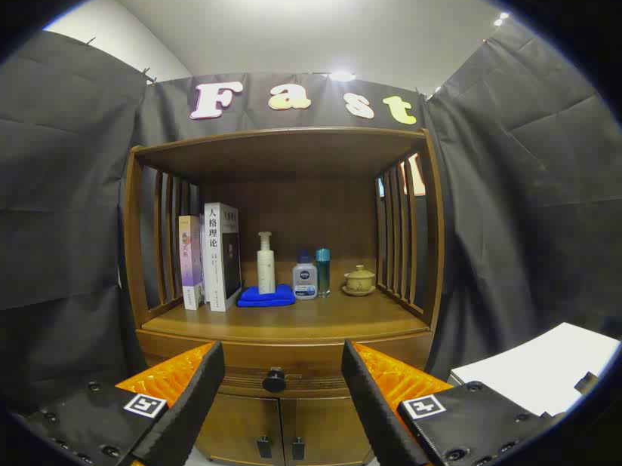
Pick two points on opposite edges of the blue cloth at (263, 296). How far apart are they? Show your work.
Physical span ≈ 12.6 cm
Opposite edges: (238, 299), (292, 293)
Span in pixels = √((292 − 238)² + (299 − 293)²) = 54 px
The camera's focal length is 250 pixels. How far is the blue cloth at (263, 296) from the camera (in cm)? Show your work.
Distance from the camera = focal length × physical span ÷ span in pixels = 250 × 12.6 ÷ 54 = 58.3 cm
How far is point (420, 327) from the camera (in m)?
0.365
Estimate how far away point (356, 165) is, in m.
0.557
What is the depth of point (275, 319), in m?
0.467
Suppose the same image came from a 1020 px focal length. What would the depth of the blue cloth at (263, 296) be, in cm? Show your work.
Distance from the camera = focal length × physical span ÷ span in pixels = 1020 × 12.6 ÷ 54 = 238.0 cm
